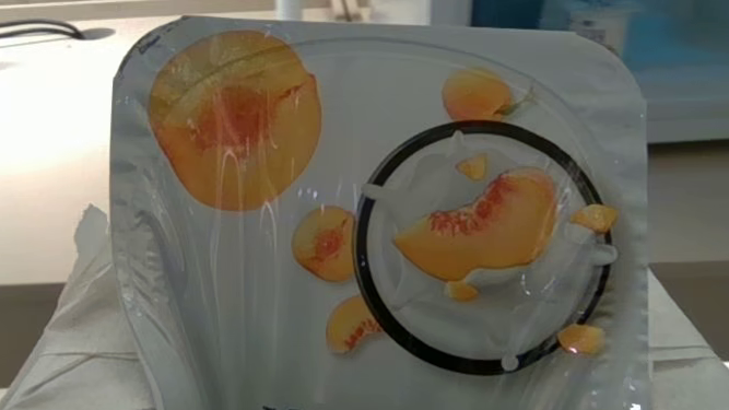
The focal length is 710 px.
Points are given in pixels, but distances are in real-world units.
* **dist the spot at pixel (92, 142) to the spot at pixel (616, 33):** 18.8 in
* **farther of the spot at pixel (657, 7) and the spot at pixel (92, 142):** the spot at pixel (657, 7)
* **nearer of the spot at pixel (66, 108) and the spot at pixel (693, 238):** the spot at pixel (693, 238)
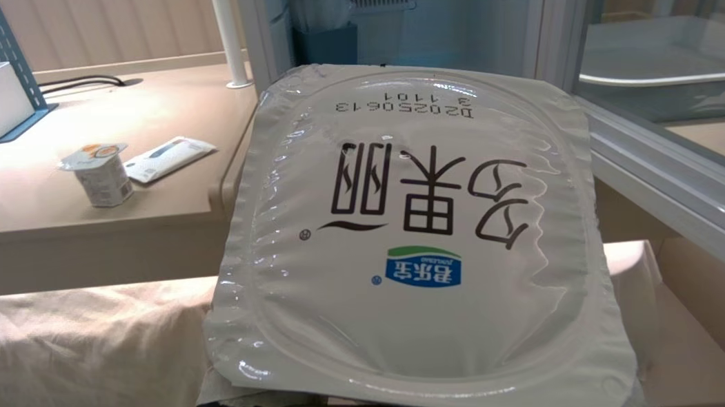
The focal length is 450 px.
* **dist the open fridge at (398, 23) to the spot at pixel (655, 18):** 20.2 in
* **farther of the door at (673, 168) and the open fridge at (398, 23):** the open fridge
* **nearer of the spot at pixel (178, 140) and the spot at pixel (107, 332):** the spot at pixel (178, 140)
